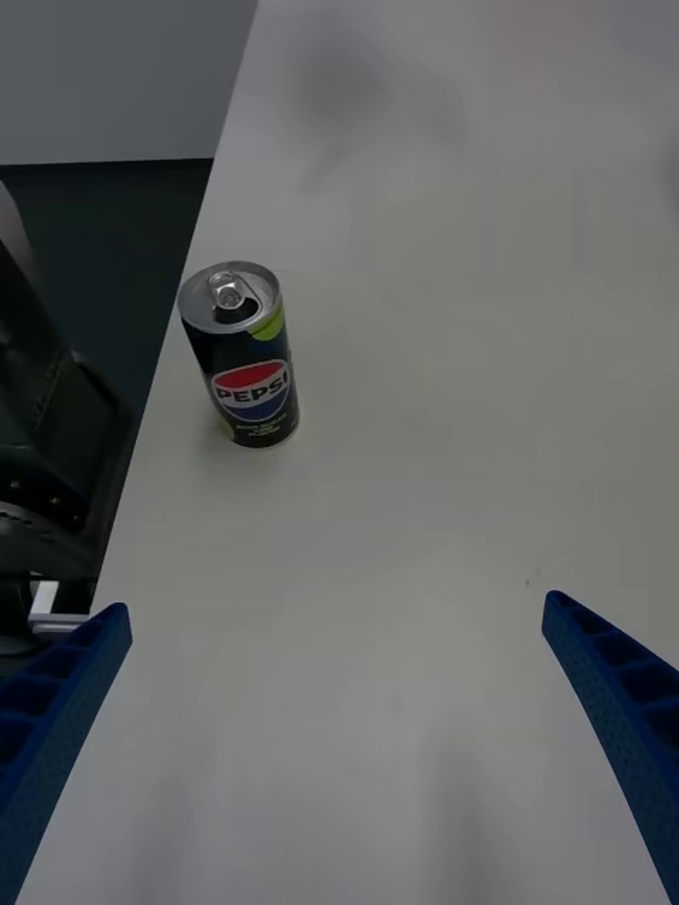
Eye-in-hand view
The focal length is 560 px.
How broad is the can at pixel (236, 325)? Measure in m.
0.05
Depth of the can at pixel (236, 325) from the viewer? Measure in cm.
27
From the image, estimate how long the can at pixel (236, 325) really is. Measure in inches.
4
